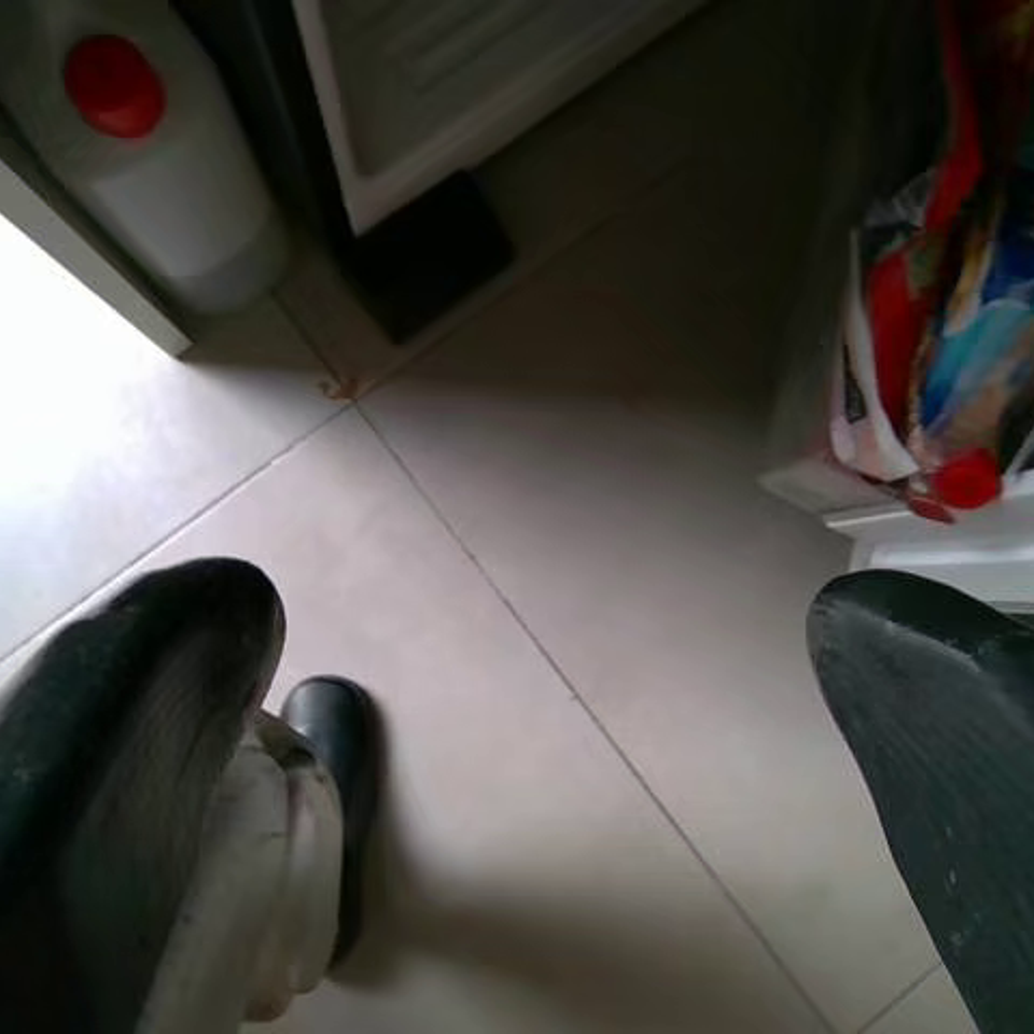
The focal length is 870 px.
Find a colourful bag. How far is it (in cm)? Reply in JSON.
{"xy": [1019, 240], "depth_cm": 36.1}
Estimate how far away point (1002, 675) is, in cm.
7.1
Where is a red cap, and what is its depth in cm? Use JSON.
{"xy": [143, 130], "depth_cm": 44.2}
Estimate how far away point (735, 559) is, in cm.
66.2
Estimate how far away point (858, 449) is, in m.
0.427
